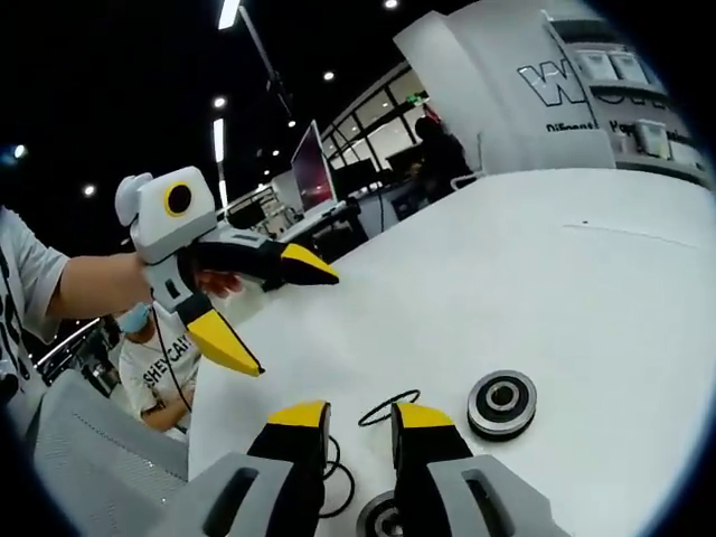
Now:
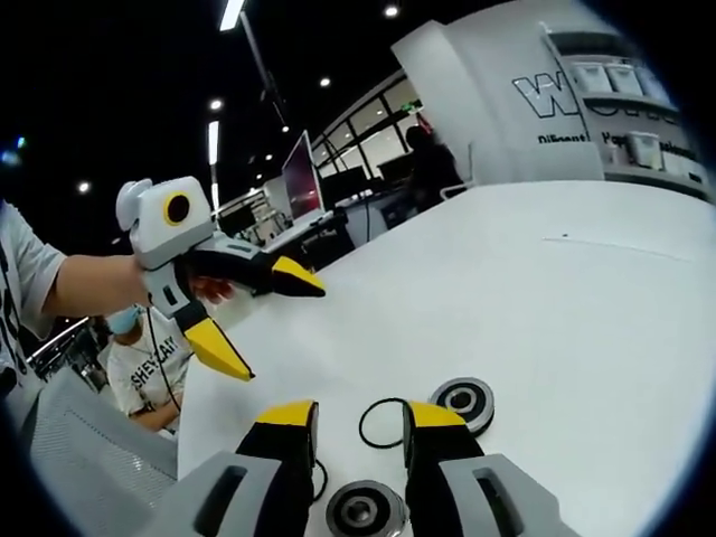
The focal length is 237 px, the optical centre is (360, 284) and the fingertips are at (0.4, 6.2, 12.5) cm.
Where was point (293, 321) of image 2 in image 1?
[308, 314]
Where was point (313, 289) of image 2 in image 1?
[326, 276]
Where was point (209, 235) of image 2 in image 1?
[213, 226]
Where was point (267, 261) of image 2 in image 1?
[276, 248]
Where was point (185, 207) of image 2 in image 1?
[186, 197]
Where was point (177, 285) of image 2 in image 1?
[180, 278]
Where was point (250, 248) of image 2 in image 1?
[257, 237]
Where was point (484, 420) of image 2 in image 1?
[526, 418]
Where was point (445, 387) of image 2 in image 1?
[485, 381]
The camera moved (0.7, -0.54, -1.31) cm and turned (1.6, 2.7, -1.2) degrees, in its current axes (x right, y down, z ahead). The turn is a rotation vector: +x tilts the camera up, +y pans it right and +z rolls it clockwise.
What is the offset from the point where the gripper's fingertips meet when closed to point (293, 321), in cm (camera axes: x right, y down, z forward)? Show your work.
In image 1: (308, 314)
Lens distortion: small
With the camera's turn undone = (308, 314) rotated by (-1.6, -2.7, 1.2) degrees = (295, 320)
Shift in x = 295 - 293 = 2 px, too small to triangulate
Depth by eye ≈ 37.0 cm
Right of the camera ≈ -10.8 cm
Down from the camera ≈ 6.0 cm
From the fingertips = (right, down, depth) - fingertips = (-10.8, 6.0, 37.0) - (0.4, 6.2, 12.5) = (-11.2, -0.2, 24.5) cm
Between the fingers? no
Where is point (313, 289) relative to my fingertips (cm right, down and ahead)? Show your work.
In image 1: (326, 276)
Lens distortion: small
With the camera's turn undone = (326, 276) rotated by (-1.6, -2.7, 1.2) degrees = (315, 282)
Shift in y = 282 - 289 = -7 px, too small to triangulate
Depth by eye ≈ 18.4 cm
Right of the camera = (x - centre x) × depth / focal length = (313 - 360) × 18.4 / 237 = -3.6 cm
Down from the camera = (y - centre y) × depth / focal length = (289 - 284) × 18.4 / 237 = 0.4 cm
From the fingertips = (right, down, depth) - fingertips = (-3.6, 0.4, 18.4) - (0.4, 6.2, 12.5) = (-4.0, -5.8, 5.9) cm
Between the fingers? no
